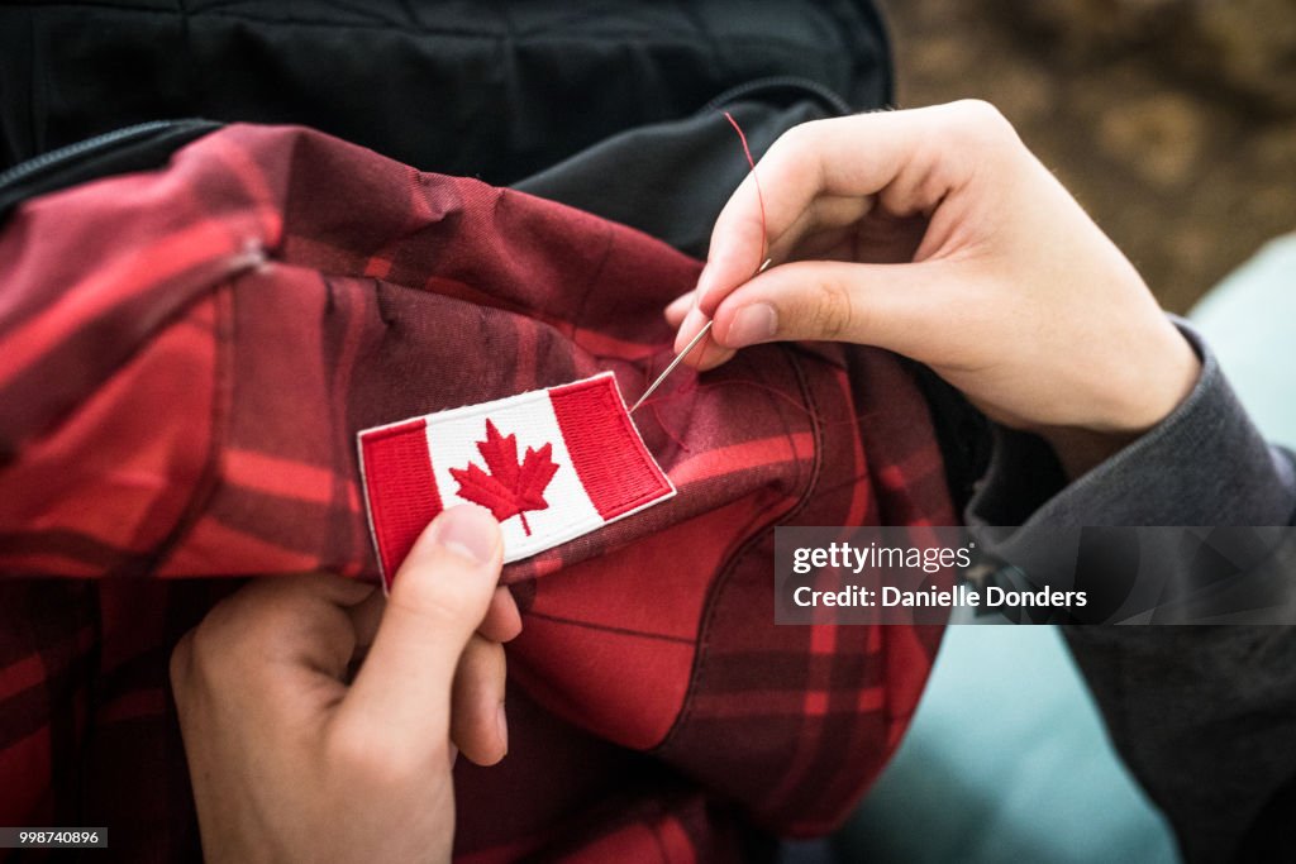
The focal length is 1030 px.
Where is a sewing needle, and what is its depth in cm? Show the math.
Position in the image: (685, 352)
Endpoints: (629, 413), (771, 258)
Size in pixels = sqrt((771 - 629)^2 + (413 - 258)^2) = 210 px
Actual size ≈ 5.1 cm
Depth = focal length * actual size / size in pixels = 1030 * 5.1 / 210 = 25.0 cm
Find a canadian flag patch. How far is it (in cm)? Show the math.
Position in the image: (511, 468)
Endpoints: (365, 488), (647, 452)
Size in pixels = sqrt((647 - 365)^2 + (488 - 452)^2) = 284 px
Actual size ≈ 6.4 cm
Depth = focal length * actual size / size in pixels = 1030 * 6.4 / 284 = 23.2 cm
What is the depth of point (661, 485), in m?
0.24
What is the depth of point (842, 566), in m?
0.29
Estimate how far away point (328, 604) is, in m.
0.23
